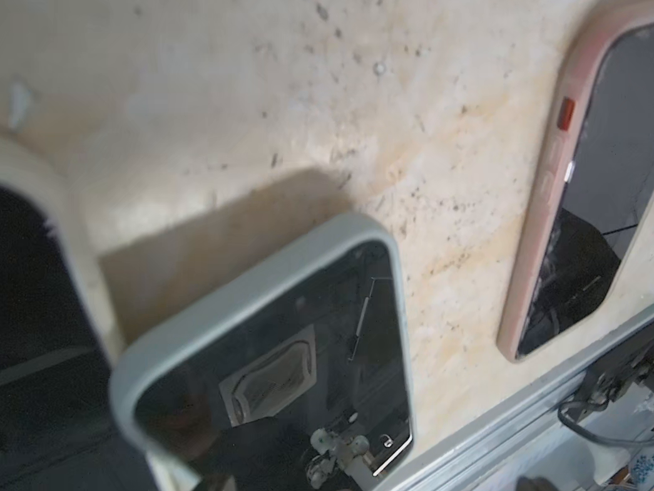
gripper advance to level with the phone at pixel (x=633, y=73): 81 millimetres
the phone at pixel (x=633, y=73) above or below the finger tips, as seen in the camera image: above
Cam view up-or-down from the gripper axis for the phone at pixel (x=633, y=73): up
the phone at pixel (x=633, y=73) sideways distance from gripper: right by 88 millimetres
